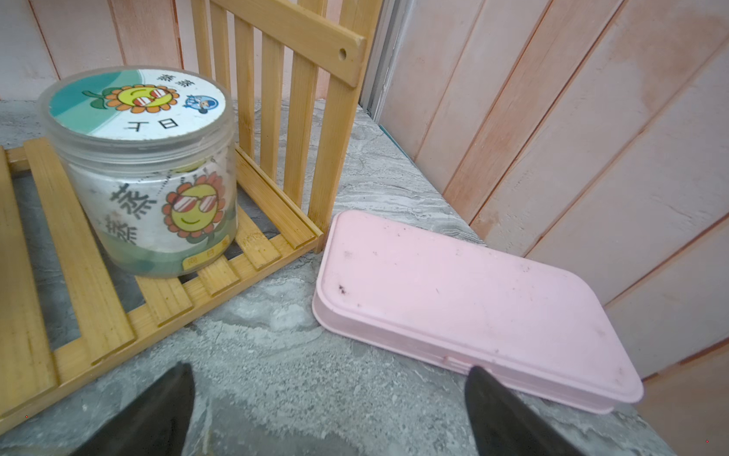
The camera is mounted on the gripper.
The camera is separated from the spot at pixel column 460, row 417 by 18 centimeters.
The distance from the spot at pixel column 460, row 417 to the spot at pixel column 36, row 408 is 22 centimeters.
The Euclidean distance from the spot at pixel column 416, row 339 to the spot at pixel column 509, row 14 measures 32 centimeters.
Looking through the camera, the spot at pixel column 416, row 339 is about 18 centimeters away.
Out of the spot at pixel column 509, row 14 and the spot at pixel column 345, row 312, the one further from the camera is the spot at pixel column 509, row 14.
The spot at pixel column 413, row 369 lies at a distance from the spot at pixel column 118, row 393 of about 17 centimeters.
